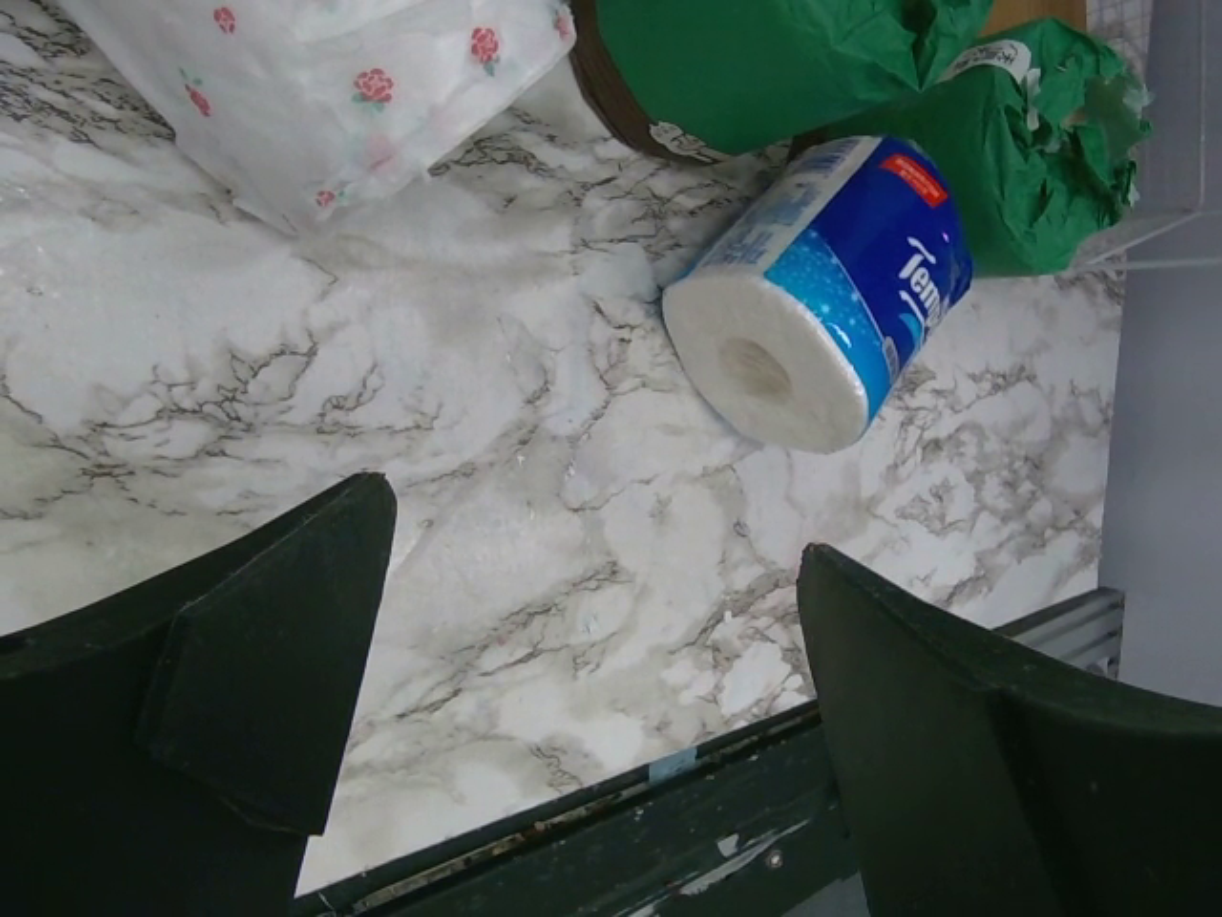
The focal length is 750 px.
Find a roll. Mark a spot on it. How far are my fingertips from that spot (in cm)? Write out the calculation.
Where the fingertips would meet: pixel (584, 562), depth ≈ 14.9 cm
Roll: pixel (804, 314), depth ≈ 29.9 cm
Ahead = object depth - fingertip depth = 29.9 - 14.9 = 15.0 cm
Right of the fingertips ≈ 8.2 cm
Down from the fingertips ≈ -8.0 cm
Distance = √(ahead² + right² + down²) = √(15.0² + 8.2² + (-8.0)²) = 18.9 cm
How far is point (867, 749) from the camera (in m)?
0.11
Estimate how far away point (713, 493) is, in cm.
41.2
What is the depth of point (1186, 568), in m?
0.69
